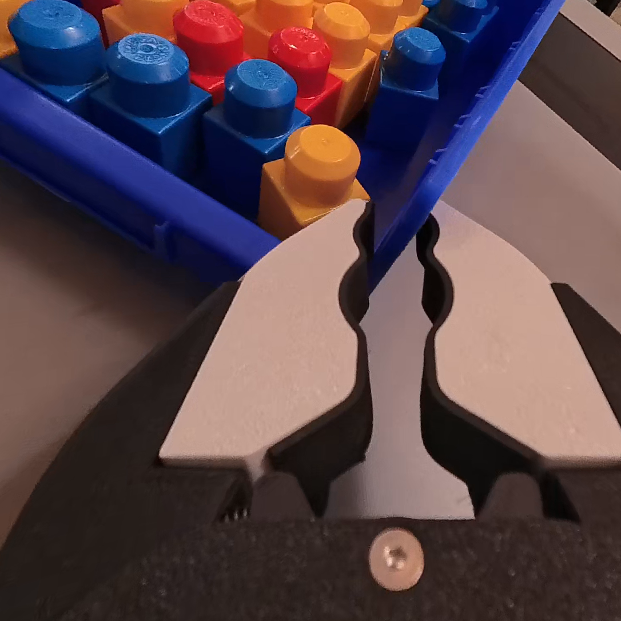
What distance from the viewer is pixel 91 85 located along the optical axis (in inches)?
6.95

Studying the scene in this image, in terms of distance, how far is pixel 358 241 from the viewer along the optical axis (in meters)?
0.109

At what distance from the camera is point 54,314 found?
185 millimetres

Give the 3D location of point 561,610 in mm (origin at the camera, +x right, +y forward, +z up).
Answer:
(26, 47, -29)

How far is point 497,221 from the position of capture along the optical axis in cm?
23.2

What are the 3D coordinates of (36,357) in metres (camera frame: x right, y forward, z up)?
(-0.087, 0.178, -0.011)

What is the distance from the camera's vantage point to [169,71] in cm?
16.2

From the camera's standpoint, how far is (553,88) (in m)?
0.297

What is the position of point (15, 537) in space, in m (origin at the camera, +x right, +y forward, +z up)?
(-0.033, 0.068, -0.025)

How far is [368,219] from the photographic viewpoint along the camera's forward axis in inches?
4.55

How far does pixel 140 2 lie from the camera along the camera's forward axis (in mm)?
183

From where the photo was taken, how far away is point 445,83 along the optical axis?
0.255 meters
